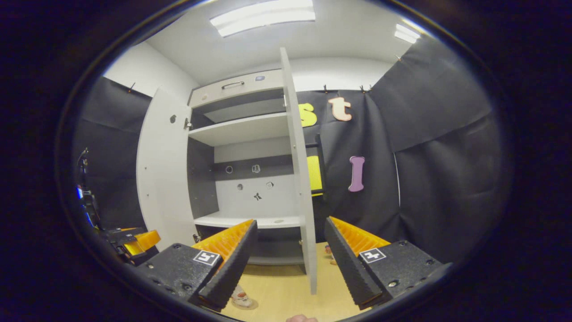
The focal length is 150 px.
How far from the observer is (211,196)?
70.1 centimetres

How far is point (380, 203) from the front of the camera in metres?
0.946

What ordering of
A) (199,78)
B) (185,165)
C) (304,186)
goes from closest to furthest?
(304,186), (185,165), (199,78)

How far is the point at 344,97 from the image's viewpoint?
1.098 m

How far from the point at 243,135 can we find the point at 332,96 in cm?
94.4

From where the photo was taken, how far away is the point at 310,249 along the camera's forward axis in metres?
0.206

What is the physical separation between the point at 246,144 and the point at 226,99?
1.078 feet

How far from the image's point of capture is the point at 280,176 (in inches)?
30.59

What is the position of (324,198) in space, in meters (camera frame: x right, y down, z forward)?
(0.275, 0.279, 0.993)

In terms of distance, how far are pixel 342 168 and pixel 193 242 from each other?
105.4cm

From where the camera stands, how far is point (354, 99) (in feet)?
3.533

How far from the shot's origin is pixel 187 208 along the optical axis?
48.0 cm

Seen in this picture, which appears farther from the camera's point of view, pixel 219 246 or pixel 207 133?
pixel 207 133

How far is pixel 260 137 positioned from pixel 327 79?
118.2 centimetres

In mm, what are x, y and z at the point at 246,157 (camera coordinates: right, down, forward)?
(-231, -48, 804)

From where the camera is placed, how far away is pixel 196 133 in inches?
22.11

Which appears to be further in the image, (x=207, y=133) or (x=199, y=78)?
(x=199, y=78)
